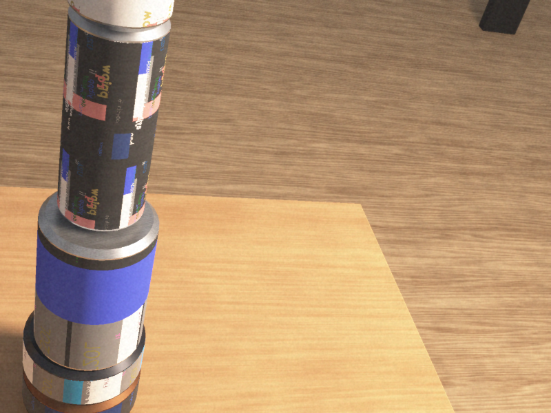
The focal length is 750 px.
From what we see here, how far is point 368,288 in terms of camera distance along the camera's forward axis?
0.744m

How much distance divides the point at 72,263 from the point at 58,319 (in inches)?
2.06

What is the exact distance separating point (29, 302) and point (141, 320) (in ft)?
0.557

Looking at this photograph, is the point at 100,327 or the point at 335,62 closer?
the point at 100,327

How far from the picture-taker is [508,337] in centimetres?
178.9

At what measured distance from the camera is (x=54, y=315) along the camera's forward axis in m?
0.477

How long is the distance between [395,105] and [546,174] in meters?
0.547

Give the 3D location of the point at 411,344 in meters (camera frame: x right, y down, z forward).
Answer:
(0.126, 0.128, 0.696)

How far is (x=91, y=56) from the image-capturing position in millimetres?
381

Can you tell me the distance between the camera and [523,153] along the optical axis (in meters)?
2.527

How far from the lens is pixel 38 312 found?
49.2 cm

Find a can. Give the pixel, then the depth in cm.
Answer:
[108, 122], 40.3 cm

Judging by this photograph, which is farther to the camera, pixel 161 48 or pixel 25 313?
pixel 25 313

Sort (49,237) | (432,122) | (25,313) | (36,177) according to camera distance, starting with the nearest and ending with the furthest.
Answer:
(49,237) → (25,313) → (36,177) → (432,122)

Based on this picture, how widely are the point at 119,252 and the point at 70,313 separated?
5.8cm

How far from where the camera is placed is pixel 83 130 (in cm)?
40.9

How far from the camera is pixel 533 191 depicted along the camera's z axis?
2.344 metres

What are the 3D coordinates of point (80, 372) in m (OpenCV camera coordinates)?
(-0.131, 0.112, 0.506)
